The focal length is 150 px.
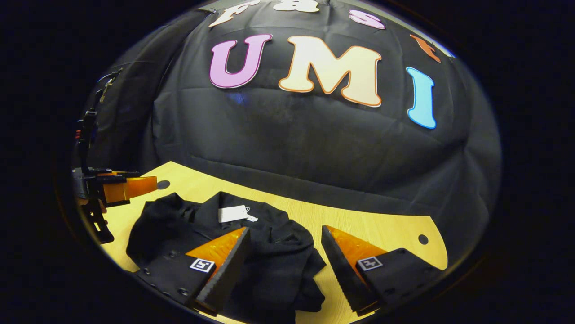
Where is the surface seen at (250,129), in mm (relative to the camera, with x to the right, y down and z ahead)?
(-125, -197, 515)

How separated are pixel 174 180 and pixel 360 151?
0.63 meters

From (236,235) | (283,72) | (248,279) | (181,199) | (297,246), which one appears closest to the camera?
(236,235)

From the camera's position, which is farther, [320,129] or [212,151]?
[212,151]

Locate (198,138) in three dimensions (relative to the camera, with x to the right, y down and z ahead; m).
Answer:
(-0.388, -0.195, 0.573)

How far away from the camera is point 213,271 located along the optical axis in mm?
64

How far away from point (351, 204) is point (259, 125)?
20.26 inches

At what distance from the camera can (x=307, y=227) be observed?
0.30 meters

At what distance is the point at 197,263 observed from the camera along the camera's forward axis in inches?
2.58

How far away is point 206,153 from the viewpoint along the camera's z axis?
597 mm

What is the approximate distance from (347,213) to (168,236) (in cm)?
41.5

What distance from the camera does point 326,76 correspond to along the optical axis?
382 mm

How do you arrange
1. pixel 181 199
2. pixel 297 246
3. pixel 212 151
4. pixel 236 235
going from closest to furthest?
pixel 236 235
pixel 297 246
pixel 181 199
pixel 212 151

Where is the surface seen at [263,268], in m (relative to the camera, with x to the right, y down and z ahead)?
(-0.032, 0.159, 0.182)

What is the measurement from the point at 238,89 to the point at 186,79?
0.35m

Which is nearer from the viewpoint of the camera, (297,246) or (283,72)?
(297,246)

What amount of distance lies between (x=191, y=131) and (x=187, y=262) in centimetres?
69.5

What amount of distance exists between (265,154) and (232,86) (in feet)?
1.12

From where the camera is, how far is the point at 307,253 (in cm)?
22.0

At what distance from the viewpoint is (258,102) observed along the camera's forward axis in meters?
0.47

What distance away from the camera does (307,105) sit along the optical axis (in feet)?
1.45

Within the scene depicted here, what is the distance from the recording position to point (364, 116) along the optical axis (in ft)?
1.36

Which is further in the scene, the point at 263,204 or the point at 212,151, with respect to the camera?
the point at 212,151
